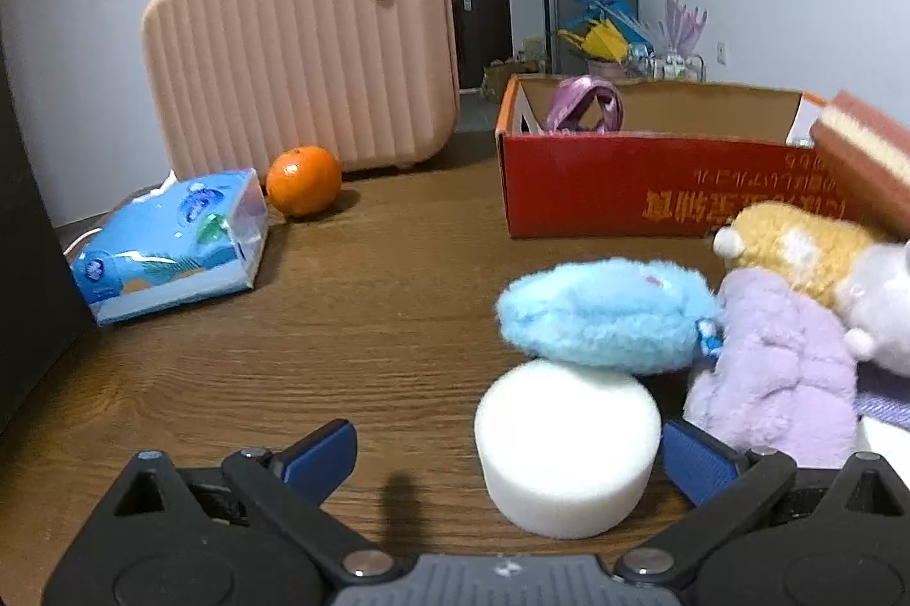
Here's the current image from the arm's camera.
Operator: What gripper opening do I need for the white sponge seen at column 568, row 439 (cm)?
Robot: It's about 5.5 cm across.
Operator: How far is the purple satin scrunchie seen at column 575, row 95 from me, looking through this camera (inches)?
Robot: Depth: 11.6 in.
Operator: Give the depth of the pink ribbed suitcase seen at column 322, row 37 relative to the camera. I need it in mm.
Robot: Around 337 mm.
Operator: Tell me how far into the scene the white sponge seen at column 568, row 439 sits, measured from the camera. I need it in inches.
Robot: Approximately 5.5 in.
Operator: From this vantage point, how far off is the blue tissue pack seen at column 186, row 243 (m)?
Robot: I'd estimate 0.246 m.
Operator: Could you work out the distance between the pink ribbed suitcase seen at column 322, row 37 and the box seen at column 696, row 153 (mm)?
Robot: The distance is about 312 mm.
